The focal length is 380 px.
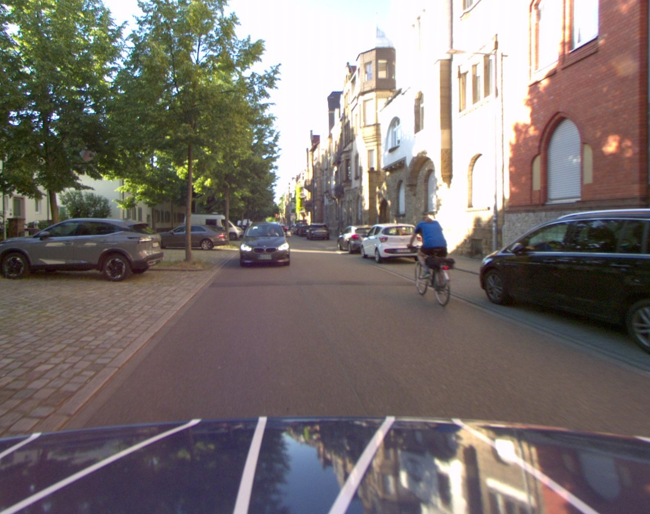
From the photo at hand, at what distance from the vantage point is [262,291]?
9104 millimetres

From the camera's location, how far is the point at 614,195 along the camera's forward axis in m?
9.36

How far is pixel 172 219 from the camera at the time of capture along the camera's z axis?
5001cm

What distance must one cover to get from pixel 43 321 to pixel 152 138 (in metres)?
7.20

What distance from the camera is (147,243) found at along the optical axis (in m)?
9.28

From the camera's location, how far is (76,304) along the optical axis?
275 inches

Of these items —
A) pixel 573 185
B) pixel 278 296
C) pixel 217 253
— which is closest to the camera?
pixel 278 296

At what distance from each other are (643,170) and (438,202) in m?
9.71

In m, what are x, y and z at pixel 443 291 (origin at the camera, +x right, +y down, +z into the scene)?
(1.96, 0.57, 7.03)

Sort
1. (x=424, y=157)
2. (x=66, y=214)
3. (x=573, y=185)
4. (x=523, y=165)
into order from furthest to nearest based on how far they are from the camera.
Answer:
(x=66, y=214) > (x=424, y=157) > (x=523, y=165) > (x=573, y=185)

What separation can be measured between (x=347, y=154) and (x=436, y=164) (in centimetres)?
1949

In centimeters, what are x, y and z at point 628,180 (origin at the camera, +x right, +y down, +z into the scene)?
(624, -166, 900)

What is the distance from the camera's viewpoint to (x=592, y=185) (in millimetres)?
9968

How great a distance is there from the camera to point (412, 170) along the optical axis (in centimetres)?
2021

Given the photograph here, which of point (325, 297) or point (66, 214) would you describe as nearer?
point (325, 297)

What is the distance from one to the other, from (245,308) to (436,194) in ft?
46.3

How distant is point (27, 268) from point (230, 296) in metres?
5.38

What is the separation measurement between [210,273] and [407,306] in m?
6.59

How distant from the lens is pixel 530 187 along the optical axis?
1192cm

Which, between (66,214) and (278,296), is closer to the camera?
(278,296)

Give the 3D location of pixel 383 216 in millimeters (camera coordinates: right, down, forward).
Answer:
(3878, -2955, 27678)

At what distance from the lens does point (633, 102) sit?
28.8 ft
